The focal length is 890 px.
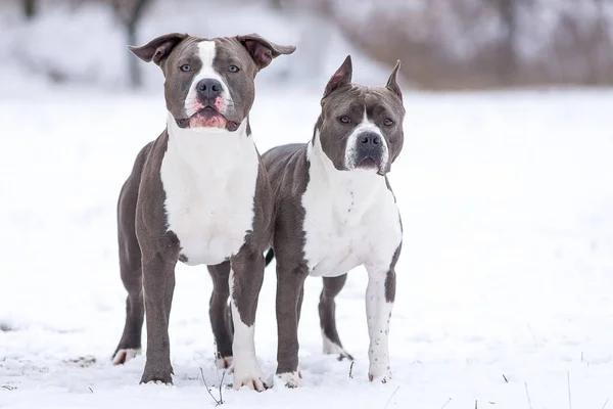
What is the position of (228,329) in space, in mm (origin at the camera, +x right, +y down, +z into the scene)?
(-518, 830, 5898)

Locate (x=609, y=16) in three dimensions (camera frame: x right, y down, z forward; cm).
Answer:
(811, -502, 2383)

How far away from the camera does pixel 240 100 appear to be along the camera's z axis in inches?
183

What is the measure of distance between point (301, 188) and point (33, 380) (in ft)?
6.13

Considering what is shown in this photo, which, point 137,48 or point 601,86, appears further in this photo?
point 601,86

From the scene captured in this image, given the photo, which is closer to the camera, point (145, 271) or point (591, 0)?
point (145, 271)

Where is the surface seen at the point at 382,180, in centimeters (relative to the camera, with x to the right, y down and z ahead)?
(44, -14, 512)

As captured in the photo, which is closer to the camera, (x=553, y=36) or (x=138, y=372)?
(x=138, y=372)

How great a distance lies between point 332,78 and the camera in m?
5.20

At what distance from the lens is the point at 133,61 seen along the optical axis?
78.1ft

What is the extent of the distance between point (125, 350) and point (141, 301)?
0.33 meters

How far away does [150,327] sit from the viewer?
4.84 m

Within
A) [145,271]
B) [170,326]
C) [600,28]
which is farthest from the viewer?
[600,28]

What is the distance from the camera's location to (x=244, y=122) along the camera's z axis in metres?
4.82

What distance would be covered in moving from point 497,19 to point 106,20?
11357 mm

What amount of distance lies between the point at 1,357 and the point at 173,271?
1.53 m

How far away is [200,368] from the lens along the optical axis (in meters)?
5.38

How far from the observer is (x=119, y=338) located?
257 inches

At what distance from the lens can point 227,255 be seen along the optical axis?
16.1 feet

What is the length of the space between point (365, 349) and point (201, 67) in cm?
268

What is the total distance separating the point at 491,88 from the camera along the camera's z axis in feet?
79.4

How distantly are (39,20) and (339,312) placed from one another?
2170cm

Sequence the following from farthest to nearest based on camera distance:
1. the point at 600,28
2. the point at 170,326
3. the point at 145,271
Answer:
the point at 600,28, the point at 170,326, the point at 145,271
